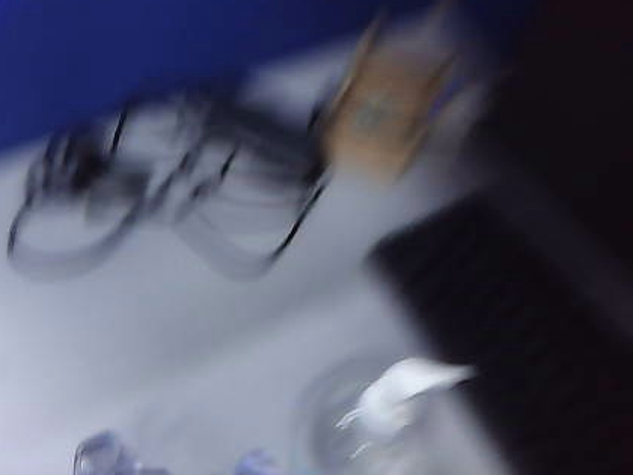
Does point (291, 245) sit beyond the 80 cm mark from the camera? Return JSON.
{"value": false}
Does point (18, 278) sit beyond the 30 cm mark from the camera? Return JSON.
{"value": true}
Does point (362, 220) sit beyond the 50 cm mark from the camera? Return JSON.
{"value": true}
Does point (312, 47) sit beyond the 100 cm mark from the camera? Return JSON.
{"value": false}
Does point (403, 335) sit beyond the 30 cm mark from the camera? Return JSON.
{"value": true}
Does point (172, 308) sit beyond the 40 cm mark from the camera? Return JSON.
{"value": true}
